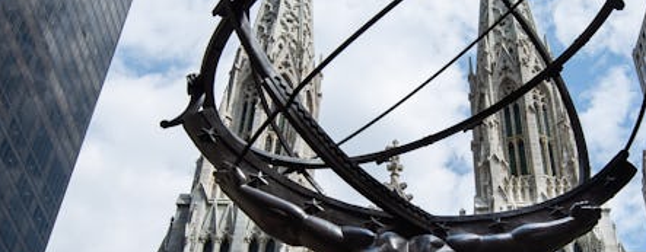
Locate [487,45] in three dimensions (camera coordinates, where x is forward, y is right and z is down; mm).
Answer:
(49316, 9776, -4723)

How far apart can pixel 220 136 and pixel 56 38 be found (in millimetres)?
37004

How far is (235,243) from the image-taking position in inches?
1559

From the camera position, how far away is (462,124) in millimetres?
10357

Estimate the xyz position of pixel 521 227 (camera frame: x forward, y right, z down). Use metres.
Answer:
(9.10, 2.20, 1.13)

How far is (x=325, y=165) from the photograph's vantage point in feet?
31.2

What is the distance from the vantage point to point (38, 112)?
43.3m

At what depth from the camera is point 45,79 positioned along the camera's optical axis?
4390 cm

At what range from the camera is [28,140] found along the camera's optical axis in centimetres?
4251

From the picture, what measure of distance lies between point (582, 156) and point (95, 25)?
42987mm

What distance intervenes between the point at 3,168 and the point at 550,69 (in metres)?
34.9

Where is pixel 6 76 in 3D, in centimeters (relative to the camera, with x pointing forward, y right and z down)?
(3949, -1403, -214)

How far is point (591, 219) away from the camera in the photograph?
9.08 m

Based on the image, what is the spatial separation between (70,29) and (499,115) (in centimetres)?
2324

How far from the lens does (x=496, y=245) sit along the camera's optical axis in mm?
8927

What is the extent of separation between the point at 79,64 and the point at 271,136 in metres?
11.7

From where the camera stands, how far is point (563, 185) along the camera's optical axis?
41.7 m
